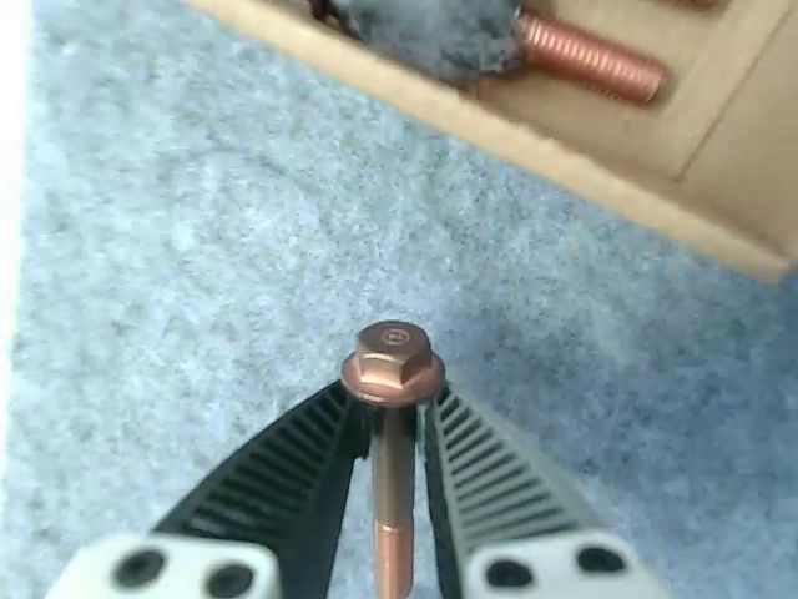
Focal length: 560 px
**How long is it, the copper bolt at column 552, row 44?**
The object referred to as the copper bolt at column 552, row 44 is roughly 3.0 centimeters long.

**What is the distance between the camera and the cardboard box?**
The scene depth at the cardboard box is 12.0 centimeters.

